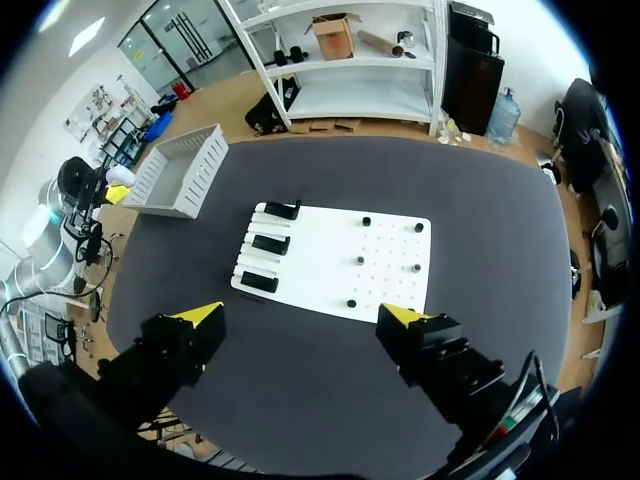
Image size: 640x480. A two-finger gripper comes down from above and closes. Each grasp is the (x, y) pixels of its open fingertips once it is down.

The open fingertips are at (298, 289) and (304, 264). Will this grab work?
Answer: No

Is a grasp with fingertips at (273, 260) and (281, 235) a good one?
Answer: Yes

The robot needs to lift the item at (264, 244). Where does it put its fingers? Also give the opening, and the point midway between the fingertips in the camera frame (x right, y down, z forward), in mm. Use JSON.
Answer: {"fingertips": [[272, 260], [279, 235]], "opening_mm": 42, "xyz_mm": [-50, 22, 328]}

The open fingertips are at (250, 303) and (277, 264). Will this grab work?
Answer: Yes

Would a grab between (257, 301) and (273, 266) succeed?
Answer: Yes

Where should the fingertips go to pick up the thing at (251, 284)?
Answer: [[261, 297], [269, 271]]

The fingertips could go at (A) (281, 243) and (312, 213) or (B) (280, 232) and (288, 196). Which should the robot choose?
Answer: B

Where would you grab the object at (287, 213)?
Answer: [[282, 224], [289, 202]]

